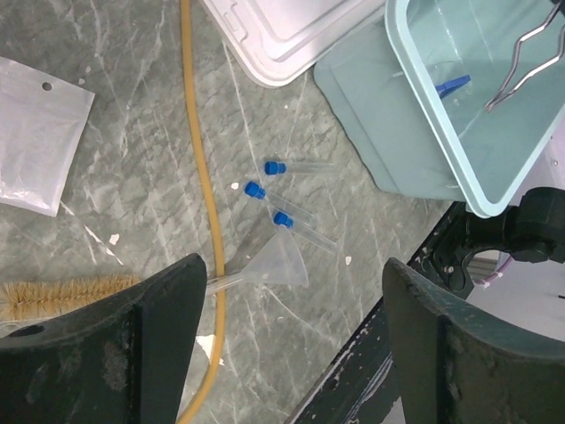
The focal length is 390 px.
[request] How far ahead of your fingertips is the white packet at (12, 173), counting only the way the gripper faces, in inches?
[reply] 4
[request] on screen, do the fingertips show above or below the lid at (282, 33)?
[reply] below
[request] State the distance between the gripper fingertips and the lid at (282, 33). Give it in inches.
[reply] 11
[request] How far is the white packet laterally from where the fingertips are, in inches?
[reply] left by 8
